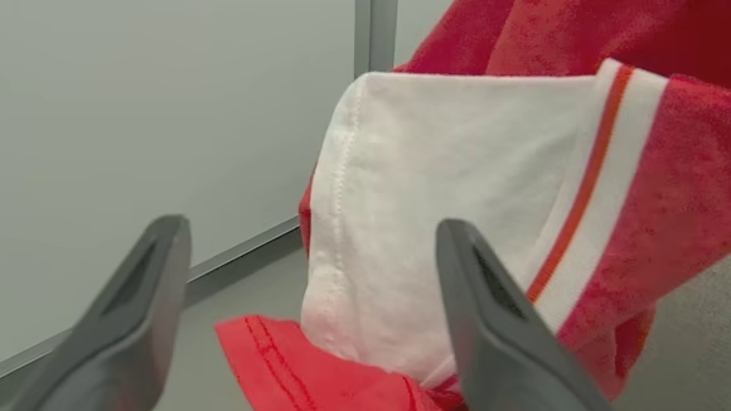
Relative to the camera, is the spot at pixel (11,183) farther off than the spot at pixel (661,375)? (yes/no)
Yes
Which is farther away in this picture, the spot at pixel (276,169) or the spot at pixel (10,298)?
spot at pixel (276,169)
Check whether the distance from the camera to the spot at pixel (536,352) is below 30mm. (yes/no)
No
Which of these two is further from the camera: the spot at pixel (494,410), the spot at pixel (402,3)?
spot at pixel (402,3)
